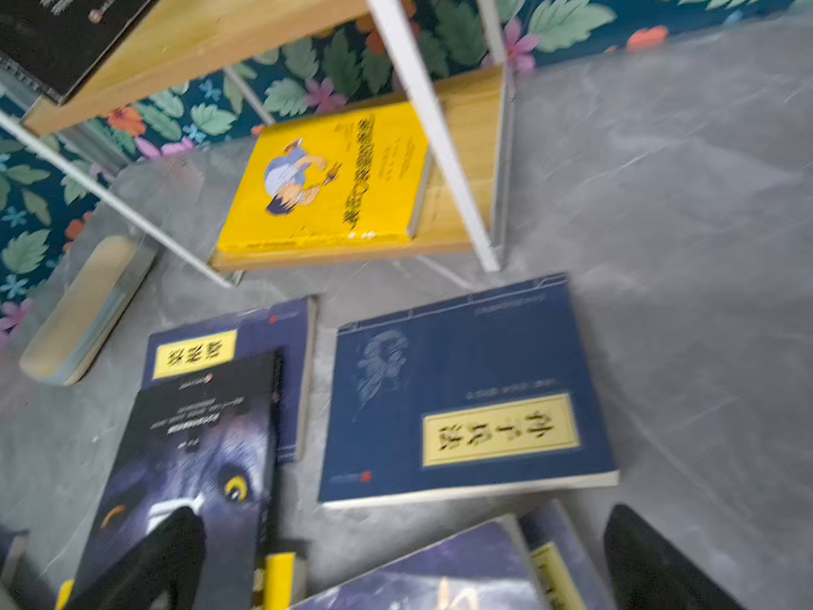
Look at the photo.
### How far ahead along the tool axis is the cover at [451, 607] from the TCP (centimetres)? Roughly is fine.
That'd be 5 centimetres.

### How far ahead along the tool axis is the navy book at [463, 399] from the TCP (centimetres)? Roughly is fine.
That'd be 15 centimetres.

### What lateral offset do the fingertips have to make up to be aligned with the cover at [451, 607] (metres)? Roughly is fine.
Looks like 0.03 metres right.

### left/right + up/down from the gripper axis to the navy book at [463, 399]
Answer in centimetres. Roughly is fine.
Move 5 centimetres right and 9 centimetres down.

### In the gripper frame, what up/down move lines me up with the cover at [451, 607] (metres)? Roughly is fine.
You'd move 0.13 metres down.

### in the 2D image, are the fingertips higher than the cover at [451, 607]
Yes.

